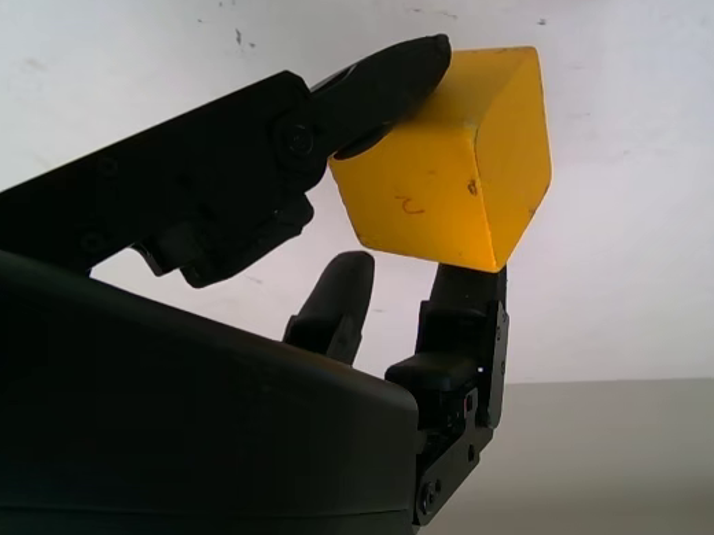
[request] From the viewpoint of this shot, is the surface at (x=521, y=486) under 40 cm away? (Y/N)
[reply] N
